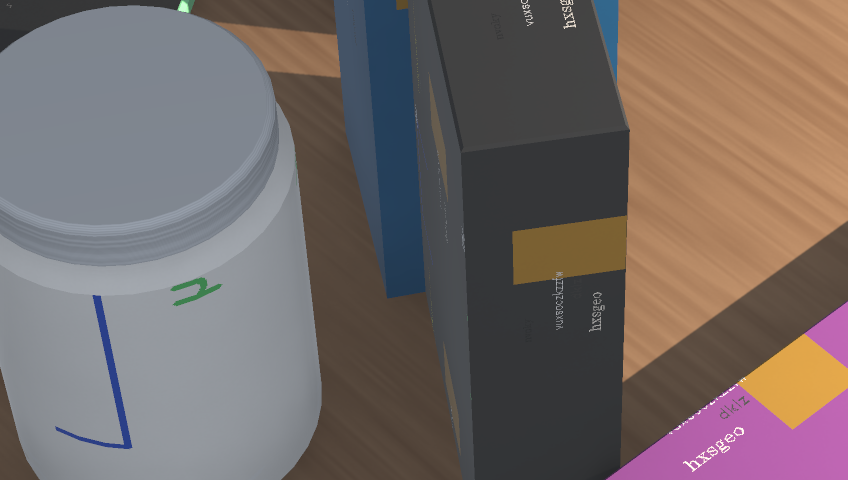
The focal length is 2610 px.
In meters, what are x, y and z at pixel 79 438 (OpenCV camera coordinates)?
(-0.091, 0.052, 0.688)

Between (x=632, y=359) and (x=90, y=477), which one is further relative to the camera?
(x=632, y=359)

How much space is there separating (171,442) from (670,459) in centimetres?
13.1

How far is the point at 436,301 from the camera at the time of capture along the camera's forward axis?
0.731m

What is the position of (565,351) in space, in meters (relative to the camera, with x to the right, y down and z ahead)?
(0.035, 0.028, 0.646)

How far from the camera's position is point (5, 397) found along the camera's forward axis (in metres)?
0.752

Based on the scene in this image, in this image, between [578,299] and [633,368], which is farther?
[633,368]

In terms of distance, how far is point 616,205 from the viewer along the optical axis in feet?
1.995

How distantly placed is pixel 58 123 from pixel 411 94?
106 millimetres

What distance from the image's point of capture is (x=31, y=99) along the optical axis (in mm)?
655

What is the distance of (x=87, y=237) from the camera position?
627mm

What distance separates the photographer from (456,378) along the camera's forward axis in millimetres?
696

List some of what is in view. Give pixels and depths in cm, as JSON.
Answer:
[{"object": "jar", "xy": [151, 254], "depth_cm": 63.4}]

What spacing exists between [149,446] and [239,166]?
3.57 inches

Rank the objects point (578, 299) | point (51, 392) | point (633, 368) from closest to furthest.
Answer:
point (578, 299) < point (51, 392) < point (633, 368)

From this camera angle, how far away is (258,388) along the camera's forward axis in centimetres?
68.7

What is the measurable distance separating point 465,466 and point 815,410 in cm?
9.5

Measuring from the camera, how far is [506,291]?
0.625 metres
